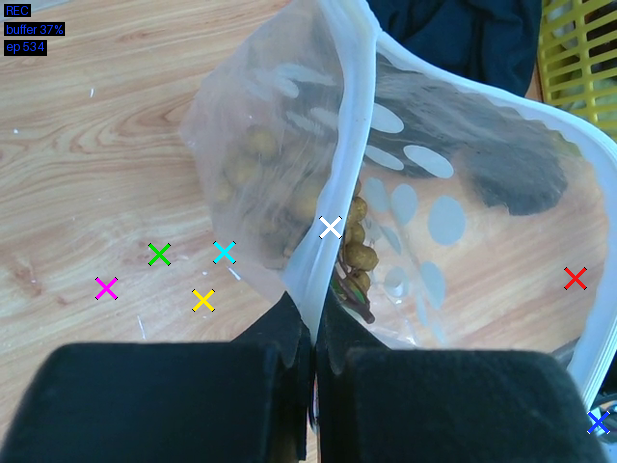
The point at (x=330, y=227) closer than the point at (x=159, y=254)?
yes
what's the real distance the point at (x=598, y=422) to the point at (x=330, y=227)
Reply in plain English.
The segment joining the point at (x=598, y=422) and the point at (x=330, y=227) has a length of 58.9 cm.
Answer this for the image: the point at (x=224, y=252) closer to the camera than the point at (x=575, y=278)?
yes
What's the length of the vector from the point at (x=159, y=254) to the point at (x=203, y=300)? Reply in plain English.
In the real scene, the point at (x=159, y=254) and the point at (x=203, y=300) are separated by 5.6 cm, point to point.
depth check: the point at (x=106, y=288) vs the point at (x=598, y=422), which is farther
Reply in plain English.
Comparing the point at (x=106, y=288) with the point at (x=598, y=422), the object at greater depth is the point at (x=598, y=422).
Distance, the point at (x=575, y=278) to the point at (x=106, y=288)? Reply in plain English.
The point at (x=575, y=278) and the point at (x=106, y=288) are 50.6 cm apart.
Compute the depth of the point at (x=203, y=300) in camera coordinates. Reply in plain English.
From the look of it, the point at (x=203, y=300) is 33.8 cm from the camera.
